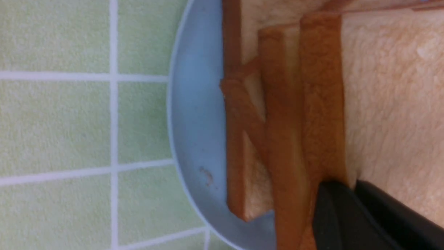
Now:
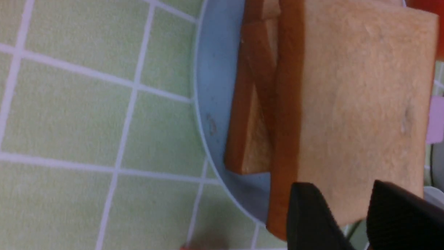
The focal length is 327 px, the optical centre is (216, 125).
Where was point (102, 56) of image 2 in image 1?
[71, 152]
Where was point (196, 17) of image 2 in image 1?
[167, 74]
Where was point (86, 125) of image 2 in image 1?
[74, 224]
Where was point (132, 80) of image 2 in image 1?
[108, 164]
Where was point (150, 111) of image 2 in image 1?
[137, 185]
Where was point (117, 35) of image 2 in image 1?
[81, 125]
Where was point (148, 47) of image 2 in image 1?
[118, 124]
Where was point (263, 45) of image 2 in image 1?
[245, 100]
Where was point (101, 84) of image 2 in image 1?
[77, 180]
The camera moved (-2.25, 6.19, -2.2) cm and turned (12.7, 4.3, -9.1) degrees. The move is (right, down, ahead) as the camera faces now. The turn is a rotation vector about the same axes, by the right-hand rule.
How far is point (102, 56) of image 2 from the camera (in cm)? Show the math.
In image 1: (71, 152)
Lens distortion: small
Corrected for the turn = (71, 152) rotated by (-12.7, -4.3, 9.1) degrees = (26, 202)
Parallax in y = 202 - 56 = 146 px
Pixels from centre = 202 - 125 = 77 px
Depth = (focal length * move down - pixels from centre * move ahead) / parallax = (327 * 6.19 - 77 * (-2.2)) / 146 = (2024.13 - (-169.4)) / 146 = 2193.53 / 146 = 15.0 cm
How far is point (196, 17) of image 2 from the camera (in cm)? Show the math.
In image 1: (167, 74)
Lens distortion: small
Corrected for the turn = (167, 74) rotated by (-12.7, -4.3, 9.1) degrees = (145, 137)
Parallax in y = 137 - 17 = 120 px
Pixels from centre = 137 - 125 = 12 px
Depth = (focal length * move down - pixels from centre * move ahead) / parallax = (327 * 6.19 - 12 * (-2.2)) / 120 = (2024.13 - (-26.4)) / 120 = 2050.53 / 120 = 17.1 cm
